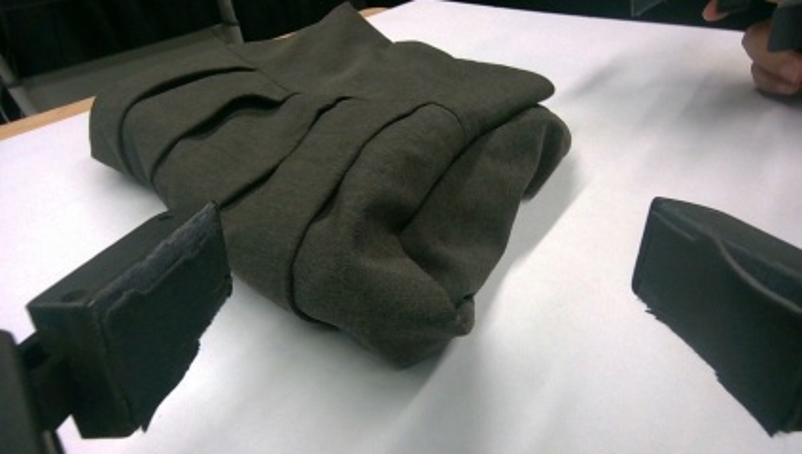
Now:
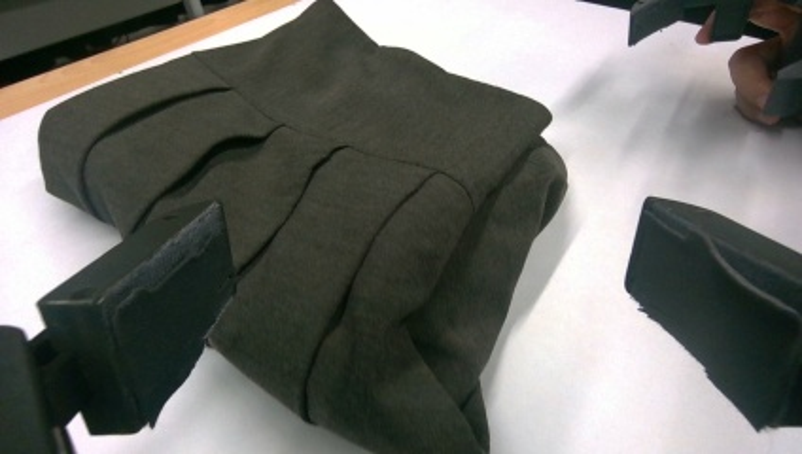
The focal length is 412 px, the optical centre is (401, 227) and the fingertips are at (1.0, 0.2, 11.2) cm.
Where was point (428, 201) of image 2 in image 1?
[418, 120]
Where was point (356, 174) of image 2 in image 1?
[356, 111]
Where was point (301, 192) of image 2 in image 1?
[306, 130]
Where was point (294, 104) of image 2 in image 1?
[310, 82]
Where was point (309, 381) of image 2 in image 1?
[295, 261]
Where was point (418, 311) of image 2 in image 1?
[406, 215]
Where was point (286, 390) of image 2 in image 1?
[275, 274]
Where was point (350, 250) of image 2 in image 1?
[342, 155]
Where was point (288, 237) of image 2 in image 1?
[290, 160]
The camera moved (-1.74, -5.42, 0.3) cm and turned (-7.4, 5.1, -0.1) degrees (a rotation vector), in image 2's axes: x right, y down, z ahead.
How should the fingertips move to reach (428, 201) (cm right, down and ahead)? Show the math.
In image 1: (418, 120)
Lens distortion: small
Corrected for the turn = (418, 120) rotated by (7.4, -5.1, 0.1) degrees = (381, 61)
Parallax in y = 61 - 201 = -140 px
Pixels from centre = 61 - 227 = -166 px
Depth = (focal length * move down - pixels from centre * move ahead) / parallax = (412 * (-5.42) - (-166) * 0.3) / (-140) = (-2233.04 - (-49.8)) / (-140) = -2183.24 / (-140) = 15.6 cm
Right of the camera = (x - centre x) * depth / focal length = (428 - 401) * 15.6 / 412 = 1.0 cm
Down from the camera = (y - centre y) * depth / focal length = (201 - 227) * 15.6 / 412 = -1.0 cm
From the fingertips = (right, down, depth) - fingertips = (1.0, -1.0, 15.6) - (1.0, 0.2, 11.2) = (0.0, -1.2, 4.4) cm
Would closing now pinch that exact spot? no
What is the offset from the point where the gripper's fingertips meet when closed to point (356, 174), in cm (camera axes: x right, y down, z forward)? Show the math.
In image 1: (356, 111)
Lens distortion: small
Corrected for the turn = (356, 111) rotated by (7.4, -5.1, 0.1) degrees = (316, 49)
Parallax in y = 49 - 174 = -125 px
Pixels from centre = 49 - 227 = -178 px
Depth = (focal length * move down - pixels from centre * move ahead) / parallax = (412 * (-5.42) - (-178) * 0.3) / (-125) = (-2233.04 - (-53.4)) / (-125) = -2179.64 / (-125) = 17.4 cm
Right of the camera = (x - centre x) * depth / focal length = (356 - 401) * 17.4 / 412 = -1.9 cm
Down from the camera = (y - centre y) * depth / focal length = (174 - 227) * 17.4 / 412 = -2.2 cm
From the fingertips = (right, down, depth) - fingertips = (-1.9, -2.2, 17.4) - (1.0, 0.2, 11.2) = (-2.9, -2.4, 6.2) cm
Would closing now pinch that exact spot? no
